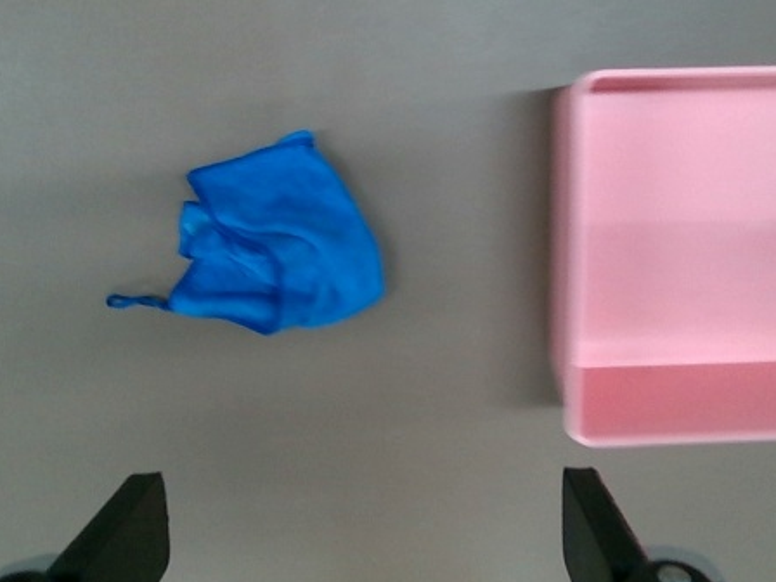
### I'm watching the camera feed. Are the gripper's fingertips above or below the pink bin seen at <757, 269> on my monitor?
Below

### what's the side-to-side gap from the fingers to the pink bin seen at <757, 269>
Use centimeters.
Right: 28.0 cm

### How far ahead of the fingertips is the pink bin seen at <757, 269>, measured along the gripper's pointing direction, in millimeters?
345 mm

